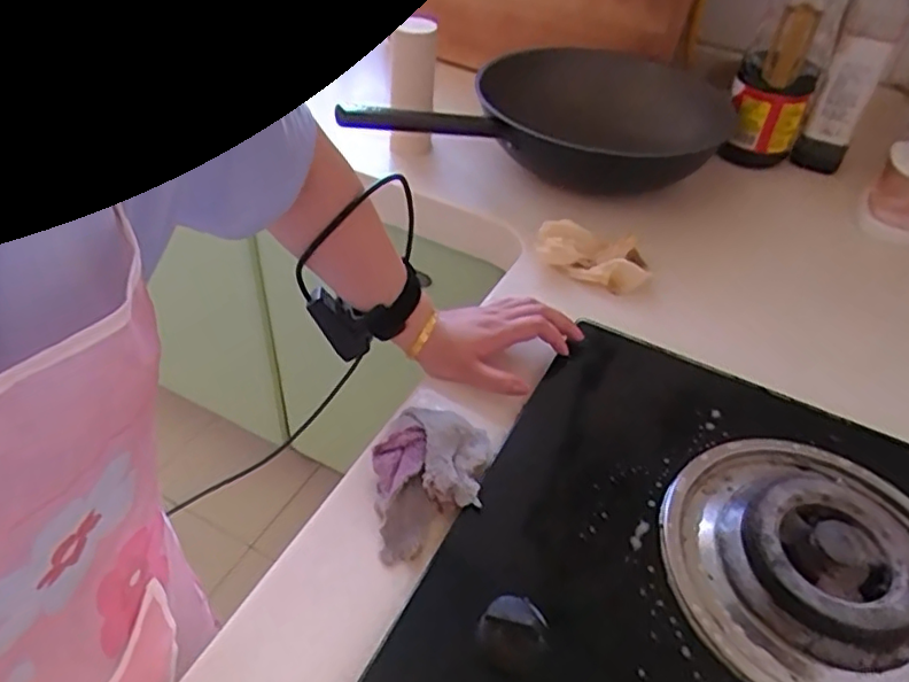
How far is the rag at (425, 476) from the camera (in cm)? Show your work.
Endpoints: (410, 406), (410, 560)
Physical span ≈ 11.6 cm
Span in pixels = 560 - 406 = 154 px
Focal length ≈ 670 px
Distance from the camera = focal length · physical span / span in pixels = 670 · 11.6 / 154 = 50.5 cm
